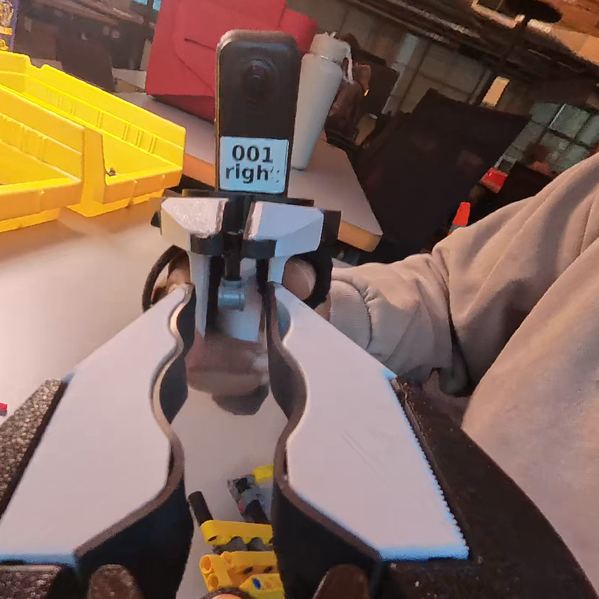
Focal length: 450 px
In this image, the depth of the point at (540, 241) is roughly 38.9 centimetres.
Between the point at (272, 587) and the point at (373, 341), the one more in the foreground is the point at (272, 587).
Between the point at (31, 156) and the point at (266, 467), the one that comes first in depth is the point at (266, 467).
